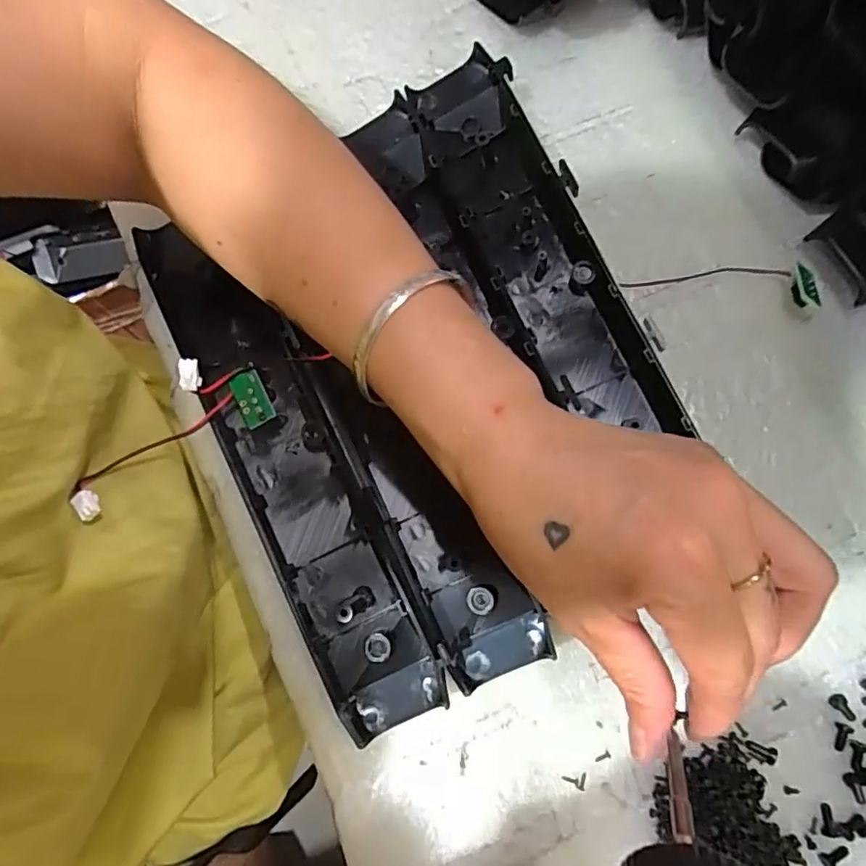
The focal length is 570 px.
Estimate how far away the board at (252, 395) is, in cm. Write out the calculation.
Edges: (239, 372), (263, 425)
True span ≈ 2.8 cm
Apparent span = √((263 − 239)² + (425 − 372)²) = 58 px
Distance from the camera = focal length × true span ÷ apparent span = 570 × 2.8 ÷ 58 = 27.5 cm
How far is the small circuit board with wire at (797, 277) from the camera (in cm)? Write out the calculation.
Edges: (620, 283), (821, 306)
True span ≈ 10.6 cm
Apparent span = √((821 − 620)² + (306 − 283)²) = 202 px
Distance from the camera = focal length × true span ÷ apparent span = 570 × 10.6 ÷ 202 = 29.9 cm
